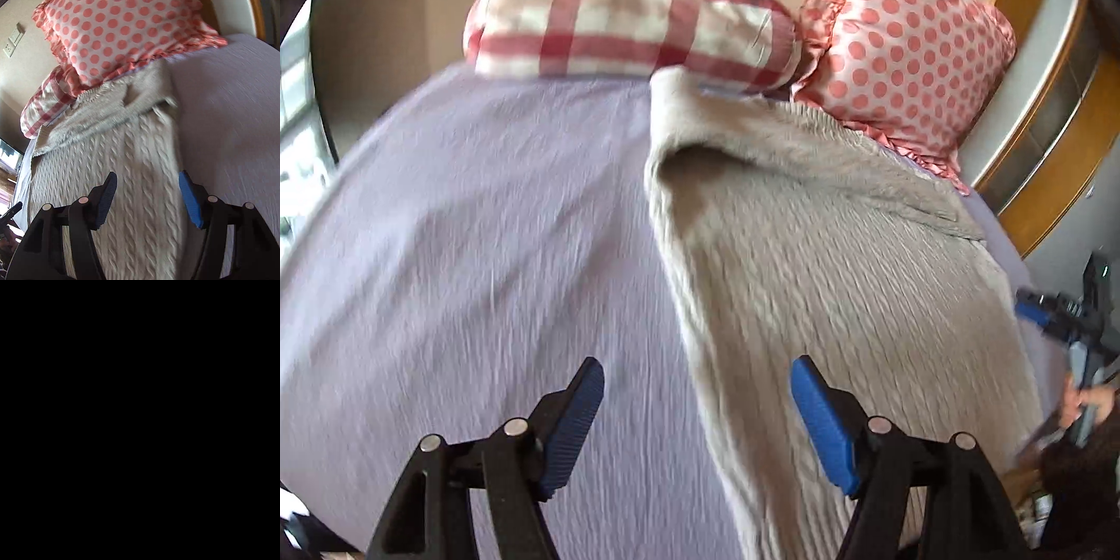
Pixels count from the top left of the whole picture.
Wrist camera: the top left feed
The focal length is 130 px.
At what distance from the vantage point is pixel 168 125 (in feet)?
0.55

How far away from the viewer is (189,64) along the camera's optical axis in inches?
9.94

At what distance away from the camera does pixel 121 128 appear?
8.87 inches

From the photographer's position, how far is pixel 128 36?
28.2 centimetres

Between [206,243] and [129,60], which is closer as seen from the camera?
[206,243]

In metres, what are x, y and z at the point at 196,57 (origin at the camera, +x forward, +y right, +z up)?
(0.259, 0.135, 0.205)

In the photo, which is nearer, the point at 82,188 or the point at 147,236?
the point at 147,236

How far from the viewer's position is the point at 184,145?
0.532 feet

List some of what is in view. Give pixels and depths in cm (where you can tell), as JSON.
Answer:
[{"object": "polka-dot pillow", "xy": [118, 36], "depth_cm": 28.2}, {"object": "wall socket", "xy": [14, 41]}, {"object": "sweater", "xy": [131, 172], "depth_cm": 16.7}]

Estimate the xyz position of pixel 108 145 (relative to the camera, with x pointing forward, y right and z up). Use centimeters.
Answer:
(21.9, -5.3, -0.9)

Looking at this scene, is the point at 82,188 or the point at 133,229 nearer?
the point at 133,229

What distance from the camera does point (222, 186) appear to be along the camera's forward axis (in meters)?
0.12

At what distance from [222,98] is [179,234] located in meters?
0.20

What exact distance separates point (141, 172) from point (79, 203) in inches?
4.04

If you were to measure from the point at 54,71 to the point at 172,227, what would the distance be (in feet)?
1.89

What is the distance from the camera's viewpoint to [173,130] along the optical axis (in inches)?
6.15

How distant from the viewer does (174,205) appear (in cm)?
12.4

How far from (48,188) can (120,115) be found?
243 millimetres
